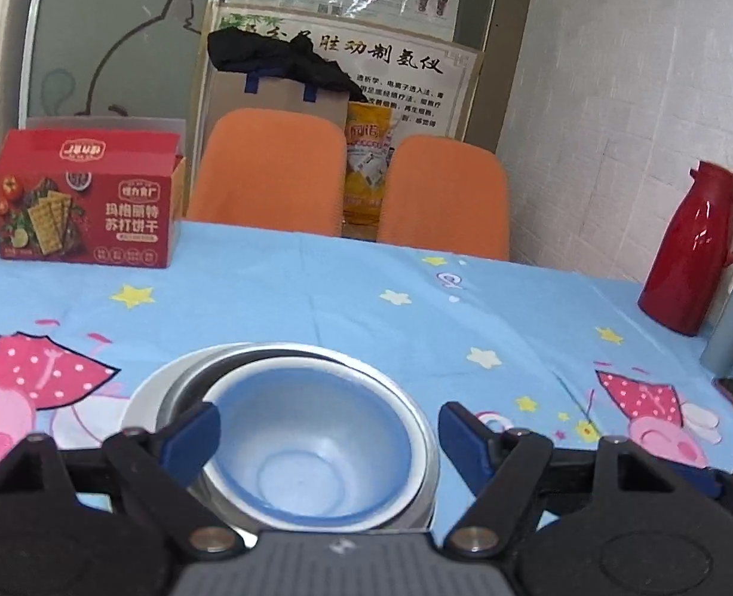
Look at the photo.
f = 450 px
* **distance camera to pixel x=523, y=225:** 1.325 metres
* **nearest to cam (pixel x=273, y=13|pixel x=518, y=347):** Pixel x=518, y=347
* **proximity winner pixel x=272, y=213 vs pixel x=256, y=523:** Pixel x=256, y=523
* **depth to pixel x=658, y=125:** 0.773 metres
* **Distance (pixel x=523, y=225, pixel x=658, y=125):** 0.594 metres
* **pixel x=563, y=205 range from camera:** 1.134 metres
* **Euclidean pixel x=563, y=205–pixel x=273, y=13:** 1.075 metres
